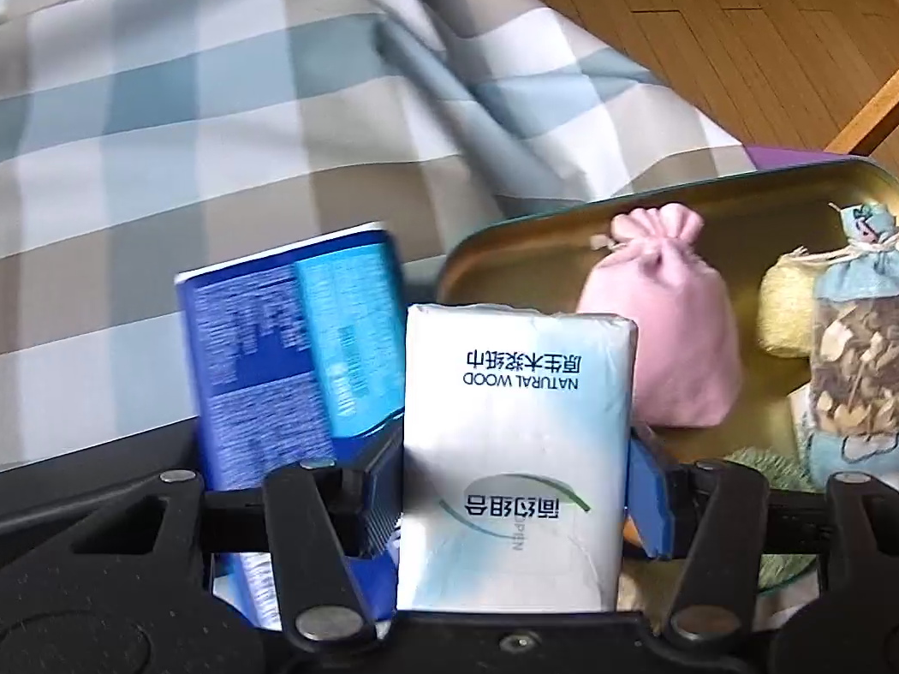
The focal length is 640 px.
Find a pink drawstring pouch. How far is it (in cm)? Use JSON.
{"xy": [665, 319], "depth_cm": 26.6}
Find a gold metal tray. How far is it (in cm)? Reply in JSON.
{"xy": [515, 242], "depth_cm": 31.1}
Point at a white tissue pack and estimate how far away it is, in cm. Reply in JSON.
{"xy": [515, 456], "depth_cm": 12.9}
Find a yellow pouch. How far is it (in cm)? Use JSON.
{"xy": [785, 307], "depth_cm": 29.5}
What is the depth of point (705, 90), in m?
0.92
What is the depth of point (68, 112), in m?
0.32
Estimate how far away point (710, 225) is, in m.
0.34
